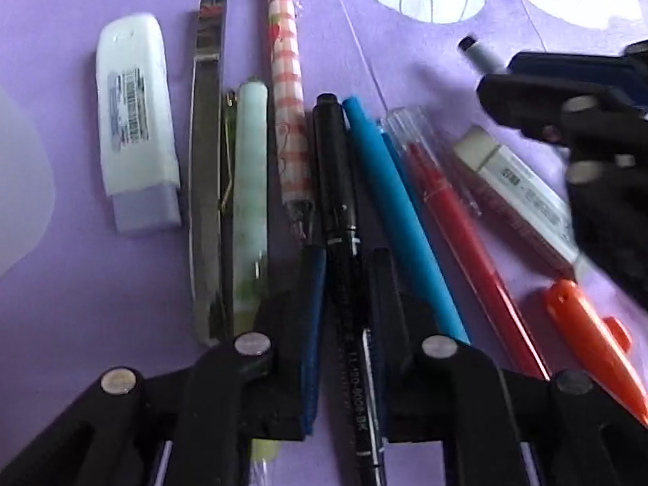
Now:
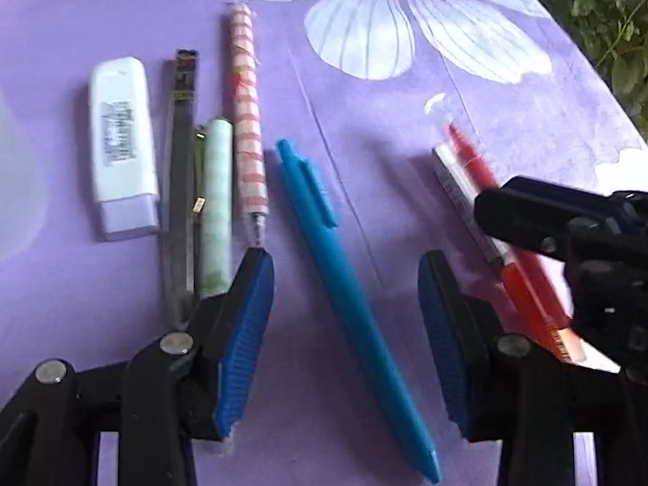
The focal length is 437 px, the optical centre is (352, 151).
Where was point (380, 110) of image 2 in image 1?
[450, 62]
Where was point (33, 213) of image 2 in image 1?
[39, 209]
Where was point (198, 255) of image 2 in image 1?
[227, 254]
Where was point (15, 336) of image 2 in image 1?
[29, 351]
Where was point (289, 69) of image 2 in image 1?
[338, 14]
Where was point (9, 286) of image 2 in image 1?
[20, 294]
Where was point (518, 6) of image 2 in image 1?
out of view
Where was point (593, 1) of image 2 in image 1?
out of view
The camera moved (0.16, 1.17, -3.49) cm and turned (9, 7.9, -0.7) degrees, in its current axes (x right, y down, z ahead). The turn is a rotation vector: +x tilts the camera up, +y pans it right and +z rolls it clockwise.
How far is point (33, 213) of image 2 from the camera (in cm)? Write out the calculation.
Match in image 1: (39, 209)
Lens distortion: too large to triangulate
Estimated depth ≈ 13.4 cm
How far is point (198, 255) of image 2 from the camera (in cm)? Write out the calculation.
Match in image 1: (227, 254)
Lens distortion: too large to triangulate
Estimated depth ≈ 14.6 cm
